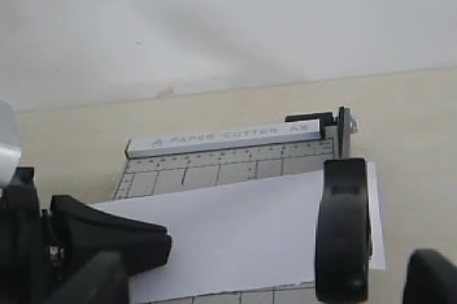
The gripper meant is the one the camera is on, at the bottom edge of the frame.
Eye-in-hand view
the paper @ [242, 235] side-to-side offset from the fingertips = left: 1.4 cm
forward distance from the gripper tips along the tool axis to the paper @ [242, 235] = 27.7 cm
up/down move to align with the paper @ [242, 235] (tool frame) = down: 15.0 cm
